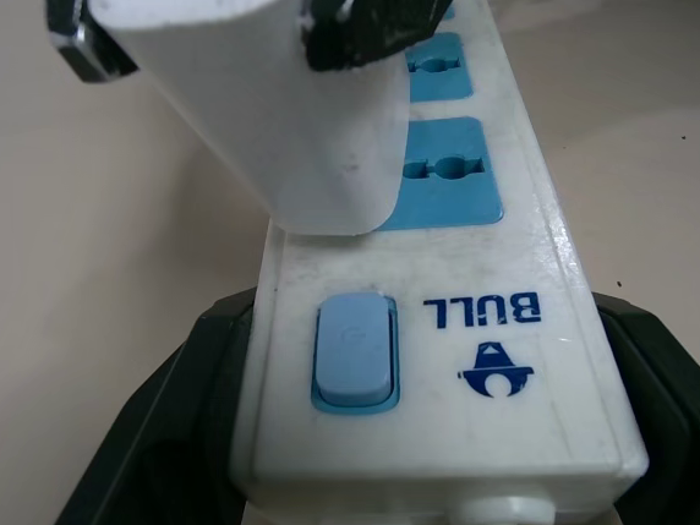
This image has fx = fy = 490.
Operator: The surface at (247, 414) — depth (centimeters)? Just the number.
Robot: 6.8
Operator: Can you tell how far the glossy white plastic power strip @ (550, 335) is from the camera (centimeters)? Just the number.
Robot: 6.6
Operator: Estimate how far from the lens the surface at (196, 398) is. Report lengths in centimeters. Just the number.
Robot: 6.4
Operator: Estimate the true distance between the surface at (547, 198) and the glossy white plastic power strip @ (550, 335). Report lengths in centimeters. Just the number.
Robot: 2.8
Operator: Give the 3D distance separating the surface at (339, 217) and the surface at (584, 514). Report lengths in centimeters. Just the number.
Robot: 5.8
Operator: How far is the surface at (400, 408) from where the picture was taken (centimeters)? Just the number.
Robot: 6.5
